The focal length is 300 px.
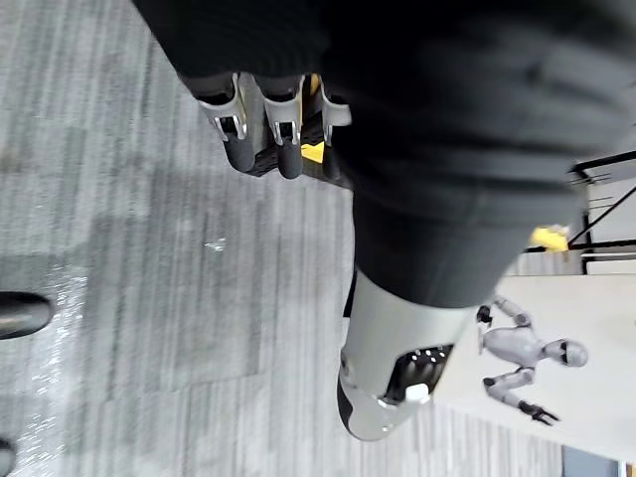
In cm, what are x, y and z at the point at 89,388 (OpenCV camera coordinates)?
(-39.5, 23.6, 49.7)

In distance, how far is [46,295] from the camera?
0.478m

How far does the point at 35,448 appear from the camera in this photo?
0.451m

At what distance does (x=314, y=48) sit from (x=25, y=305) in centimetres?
63.9

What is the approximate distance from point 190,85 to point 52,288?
574 millimetres

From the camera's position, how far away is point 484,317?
3.292 feet

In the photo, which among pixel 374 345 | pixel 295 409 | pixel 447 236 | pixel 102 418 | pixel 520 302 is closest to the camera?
pixel 447 236

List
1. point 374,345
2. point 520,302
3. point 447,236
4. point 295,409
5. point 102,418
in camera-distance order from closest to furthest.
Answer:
point 447,236 → point 374,345 → point 102,418 → point 295,409 → point 520,302

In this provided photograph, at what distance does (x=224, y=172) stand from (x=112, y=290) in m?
0.316

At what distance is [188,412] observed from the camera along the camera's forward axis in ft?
1.890

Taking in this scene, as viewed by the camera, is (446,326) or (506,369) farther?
(506,369)

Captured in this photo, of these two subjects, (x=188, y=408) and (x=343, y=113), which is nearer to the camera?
(x=343, y=113)

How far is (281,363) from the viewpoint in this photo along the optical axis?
0.699 meters

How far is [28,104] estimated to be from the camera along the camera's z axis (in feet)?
1.584

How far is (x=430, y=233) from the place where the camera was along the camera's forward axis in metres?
0.062

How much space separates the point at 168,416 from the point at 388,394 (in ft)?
2.038

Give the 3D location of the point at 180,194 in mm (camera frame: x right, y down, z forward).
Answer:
(-295, -106, 604)

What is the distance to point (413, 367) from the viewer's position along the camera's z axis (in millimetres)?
85

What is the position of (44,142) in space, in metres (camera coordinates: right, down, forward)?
(-0.467, -0.172, 0.492)

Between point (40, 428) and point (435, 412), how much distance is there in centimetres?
107.8

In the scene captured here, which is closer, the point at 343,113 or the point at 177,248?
the point at 343,113

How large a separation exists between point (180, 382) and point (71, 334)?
0.200m

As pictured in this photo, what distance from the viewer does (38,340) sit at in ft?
1.534
